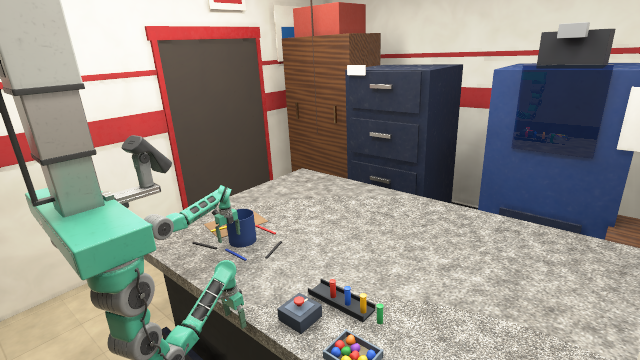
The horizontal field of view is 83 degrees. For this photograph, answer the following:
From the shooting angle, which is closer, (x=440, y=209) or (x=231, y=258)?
(x=231, y=258)

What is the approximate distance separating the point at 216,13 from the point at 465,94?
110.34 inches

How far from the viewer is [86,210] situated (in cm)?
105.3

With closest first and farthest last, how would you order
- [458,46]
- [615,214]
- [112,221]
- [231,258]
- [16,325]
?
[112,221] → [231,258] → [615,214] → [16,325] → [458,46]

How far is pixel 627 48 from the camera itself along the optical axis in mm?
3079

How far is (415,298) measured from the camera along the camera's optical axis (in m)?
1.590

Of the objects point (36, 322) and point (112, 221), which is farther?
point (36, 322)

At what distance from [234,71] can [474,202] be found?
3.172 m

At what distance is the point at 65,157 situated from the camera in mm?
978

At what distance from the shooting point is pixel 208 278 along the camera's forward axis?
180.2 centimetres

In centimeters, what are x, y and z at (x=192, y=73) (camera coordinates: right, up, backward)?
(-127.1, 106.2, -362.7)

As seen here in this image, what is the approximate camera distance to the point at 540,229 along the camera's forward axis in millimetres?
2104

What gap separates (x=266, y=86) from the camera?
4.395m

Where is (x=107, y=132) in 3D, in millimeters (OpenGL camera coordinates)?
(-1839, 411, -3149)

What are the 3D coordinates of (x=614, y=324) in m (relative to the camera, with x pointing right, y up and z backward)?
(1.129, -0.554, -1.395)

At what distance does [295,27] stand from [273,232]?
2499 millimetres

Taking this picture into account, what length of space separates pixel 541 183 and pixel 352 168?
1.521 metres

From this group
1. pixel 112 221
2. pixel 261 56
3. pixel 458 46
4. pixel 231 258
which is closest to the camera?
pixel 112 221

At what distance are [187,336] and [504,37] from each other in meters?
3.882

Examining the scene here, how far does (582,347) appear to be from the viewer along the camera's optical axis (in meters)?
1.300

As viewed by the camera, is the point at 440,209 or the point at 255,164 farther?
the point at 255,164

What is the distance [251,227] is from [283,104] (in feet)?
9.364

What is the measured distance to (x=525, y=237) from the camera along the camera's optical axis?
2028 mm
